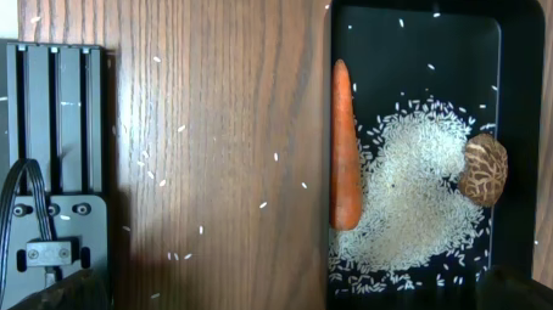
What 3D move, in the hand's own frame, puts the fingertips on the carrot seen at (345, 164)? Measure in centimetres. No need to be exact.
The fingertips will meet the carrot seen at (345, 164) after a gripper-frame move of 4 cm right, 8 cm down and 20 cm forward.
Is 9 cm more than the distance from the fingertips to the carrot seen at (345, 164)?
no
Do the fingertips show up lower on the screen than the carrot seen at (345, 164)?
Yes.
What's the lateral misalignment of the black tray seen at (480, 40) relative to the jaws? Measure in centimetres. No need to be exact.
The side-to-side move that centers the gripper on the black tray seen at (480, 40) is 17 cm right.
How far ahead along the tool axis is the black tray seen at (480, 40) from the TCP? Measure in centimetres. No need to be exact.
Depth-wise, along the approach, the black tray seen at (480, 40) lies in front of the fingers by 29 cm.
